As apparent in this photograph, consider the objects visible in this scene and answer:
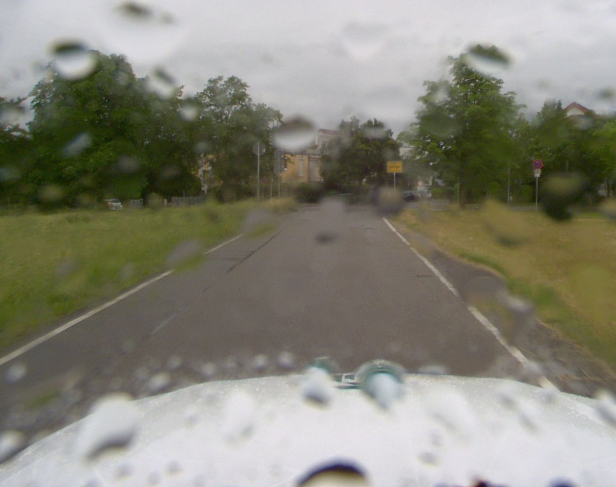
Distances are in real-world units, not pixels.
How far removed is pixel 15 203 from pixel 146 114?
10.7m

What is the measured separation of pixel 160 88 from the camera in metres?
42.8

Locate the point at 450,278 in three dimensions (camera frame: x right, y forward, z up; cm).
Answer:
(229, 829, -53)

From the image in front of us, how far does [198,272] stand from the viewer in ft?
30.1

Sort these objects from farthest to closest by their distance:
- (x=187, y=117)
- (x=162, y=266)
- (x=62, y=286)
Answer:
(x=187, y=117) > (x=162, y=266) > (x=62, y=286)

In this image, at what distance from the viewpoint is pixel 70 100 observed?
109 feet

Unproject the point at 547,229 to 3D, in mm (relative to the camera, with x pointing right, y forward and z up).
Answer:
(7134, 15074, 408)

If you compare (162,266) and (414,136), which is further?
(414,136)

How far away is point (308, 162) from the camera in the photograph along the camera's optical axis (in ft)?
205

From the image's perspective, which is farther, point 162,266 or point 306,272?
point 162,266

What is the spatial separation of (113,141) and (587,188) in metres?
38.4

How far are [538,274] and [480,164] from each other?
22928 millimetres

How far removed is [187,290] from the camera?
774 centimetres

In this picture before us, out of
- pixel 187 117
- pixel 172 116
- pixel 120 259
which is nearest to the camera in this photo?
pixel 120 259

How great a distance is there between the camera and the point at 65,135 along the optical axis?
107 ft

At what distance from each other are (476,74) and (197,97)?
20566 mm

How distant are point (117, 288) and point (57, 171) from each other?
27.2m

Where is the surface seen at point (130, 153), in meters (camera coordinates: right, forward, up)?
(-11.13, 33.73, 5.74)

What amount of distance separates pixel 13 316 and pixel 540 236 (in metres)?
11.3

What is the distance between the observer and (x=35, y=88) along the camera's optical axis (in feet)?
110

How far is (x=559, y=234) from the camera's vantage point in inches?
513

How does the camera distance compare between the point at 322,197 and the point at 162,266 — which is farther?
the point at 322,197

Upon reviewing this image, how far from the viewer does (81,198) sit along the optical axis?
39588mm
